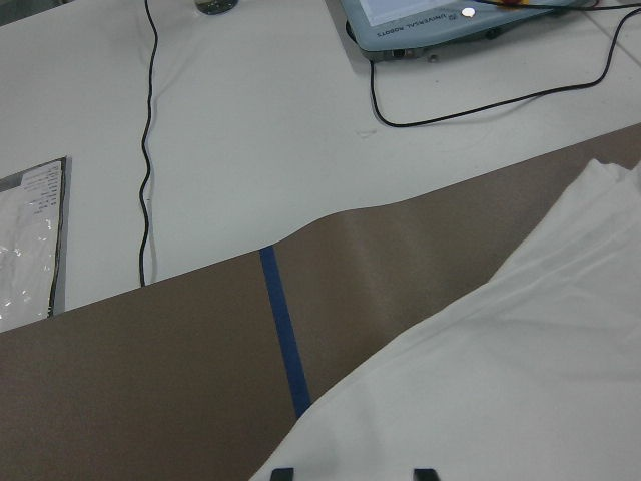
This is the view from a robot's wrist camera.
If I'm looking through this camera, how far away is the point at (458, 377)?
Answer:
About 9.9 in from the camera.
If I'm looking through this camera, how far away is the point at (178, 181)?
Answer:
About 20.3 in from the camera.
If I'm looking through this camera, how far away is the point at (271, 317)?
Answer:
About 11.5 in from the camera.
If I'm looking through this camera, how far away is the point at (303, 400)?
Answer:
About 10.3 in from the camera.
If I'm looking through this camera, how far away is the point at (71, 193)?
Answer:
About 21.1 in from the camera.
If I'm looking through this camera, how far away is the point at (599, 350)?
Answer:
About 9.7 in from the camera.
